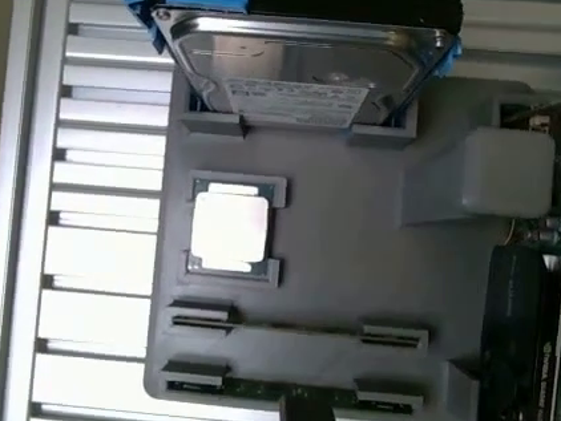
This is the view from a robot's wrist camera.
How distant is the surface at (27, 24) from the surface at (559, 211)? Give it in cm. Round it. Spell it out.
Thirty-two centimetres.
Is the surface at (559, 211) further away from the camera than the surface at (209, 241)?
No.
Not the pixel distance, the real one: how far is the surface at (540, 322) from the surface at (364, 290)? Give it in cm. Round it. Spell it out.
Ten centimetres.
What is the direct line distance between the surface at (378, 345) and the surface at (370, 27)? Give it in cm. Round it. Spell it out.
Eighteen centimetres.
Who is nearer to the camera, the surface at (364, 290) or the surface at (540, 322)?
The surface at (540, 322).
